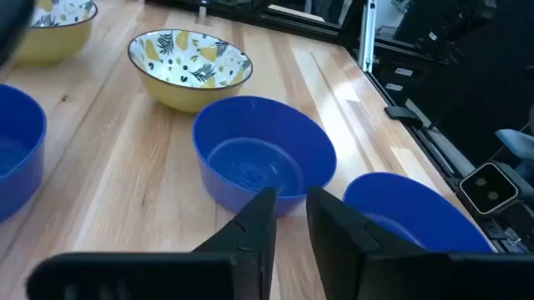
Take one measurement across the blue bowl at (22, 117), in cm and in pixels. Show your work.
Actual span ≈ 7.9 cm
Edges: (22, 92), (22, 204)
Span in pixels = 204 − 92 = 112 px
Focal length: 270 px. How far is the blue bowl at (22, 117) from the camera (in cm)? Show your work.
Distance = focal length × actual span / span in pixels = 270 × 7.9 / 112 = 19.0 cm
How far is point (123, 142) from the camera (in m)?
0.244
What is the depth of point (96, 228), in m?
0.183
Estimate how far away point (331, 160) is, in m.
0.242
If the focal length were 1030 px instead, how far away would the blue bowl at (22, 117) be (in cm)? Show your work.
Distance = focal length × actual span / span in pixels = 1030 × 7.9 / 112 = 72.7 cm
